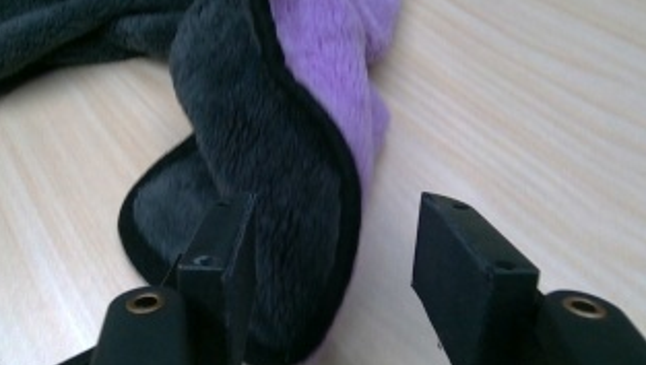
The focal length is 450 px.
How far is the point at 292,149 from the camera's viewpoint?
0.139 meters

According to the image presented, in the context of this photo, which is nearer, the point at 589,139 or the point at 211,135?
the point at 211,135

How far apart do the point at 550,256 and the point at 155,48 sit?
0.622 feet

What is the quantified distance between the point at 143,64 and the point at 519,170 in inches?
6.87

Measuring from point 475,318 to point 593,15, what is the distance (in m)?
0.221

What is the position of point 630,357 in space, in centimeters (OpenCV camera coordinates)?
(3.9, 2.2, 5.9)

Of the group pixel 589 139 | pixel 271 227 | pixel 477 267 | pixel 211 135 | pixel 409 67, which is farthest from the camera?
pixel 409 67

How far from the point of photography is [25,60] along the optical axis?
199 millimetres

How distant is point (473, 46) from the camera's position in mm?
221

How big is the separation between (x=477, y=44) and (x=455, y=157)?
7.3 cm

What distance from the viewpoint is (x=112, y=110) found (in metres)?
0.196

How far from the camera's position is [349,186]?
13.2 centimetres

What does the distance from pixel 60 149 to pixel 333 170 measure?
125 millimetres

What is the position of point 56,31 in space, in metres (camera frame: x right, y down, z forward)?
(-0.124, -0.070, 0.201)

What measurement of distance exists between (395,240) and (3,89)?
0.195 m

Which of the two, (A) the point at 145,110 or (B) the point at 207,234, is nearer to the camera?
(B) the point at 207,234

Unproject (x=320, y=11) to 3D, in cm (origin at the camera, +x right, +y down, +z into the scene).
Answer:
(-0.1, -6.1, 16.2)

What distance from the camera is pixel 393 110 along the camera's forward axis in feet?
0.644

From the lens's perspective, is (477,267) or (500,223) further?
(500,223)

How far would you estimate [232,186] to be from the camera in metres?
0.143

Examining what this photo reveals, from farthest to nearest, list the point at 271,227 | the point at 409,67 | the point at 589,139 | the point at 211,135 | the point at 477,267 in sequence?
the point at 409,67 → the point at 589,139 → the point at 211,135 → the point at 271,227 → the point at 477,267

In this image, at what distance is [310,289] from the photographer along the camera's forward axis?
0.132m

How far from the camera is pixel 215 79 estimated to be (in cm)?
15.8
